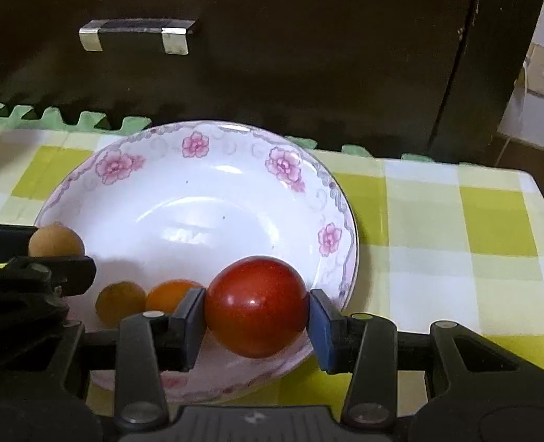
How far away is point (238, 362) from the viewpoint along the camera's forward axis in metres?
0.173

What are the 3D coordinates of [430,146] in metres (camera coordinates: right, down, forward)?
(0.121, -0.056, 0.276)

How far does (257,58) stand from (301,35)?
0.118 ft

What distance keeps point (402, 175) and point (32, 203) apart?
0.272 metres

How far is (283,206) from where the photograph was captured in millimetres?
238

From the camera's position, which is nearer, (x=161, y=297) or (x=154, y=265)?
(x=161, y=297)

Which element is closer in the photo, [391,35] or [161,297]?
[161,297]

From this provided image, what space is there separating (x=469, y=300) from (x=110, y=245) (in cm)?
21.9

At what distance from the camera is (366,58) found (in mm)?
239

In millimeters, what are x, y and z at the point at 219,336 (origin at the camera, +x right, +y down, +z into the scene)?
(-18, 40, 129)

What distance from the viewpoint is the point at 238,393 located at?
0.148 meters

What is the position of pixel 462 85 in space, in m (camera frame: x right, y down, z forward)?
(0.132, -0.092, 0.234)

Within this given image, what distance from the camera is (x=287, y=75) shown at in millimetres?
261

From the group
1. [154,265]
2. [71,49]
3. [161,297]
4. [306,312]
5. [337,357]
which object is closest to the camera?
[337,357]

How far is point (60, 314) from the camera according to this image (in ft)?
0.307

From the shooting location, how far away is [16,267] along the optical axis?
0.355 ft

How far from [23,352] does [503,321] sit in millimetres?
235

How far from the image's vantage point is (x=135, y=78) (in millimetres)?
285

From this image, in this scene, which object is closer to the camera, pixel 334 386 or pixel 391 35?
pixel 334 386

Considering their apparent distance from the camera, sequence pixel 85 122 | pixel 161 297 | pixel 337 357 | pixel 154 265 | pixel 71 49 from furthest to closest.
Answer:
1. pixel 85 122
2. pixel 71 49
3. pixel 154 265
4. pixel 161 297
5. pixel 337 357

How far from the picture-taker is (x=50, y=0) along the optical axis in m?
0.238

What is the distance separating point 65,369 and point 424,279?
20.2 cm

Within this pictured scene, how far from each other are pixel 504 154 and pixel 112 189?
72.9cm
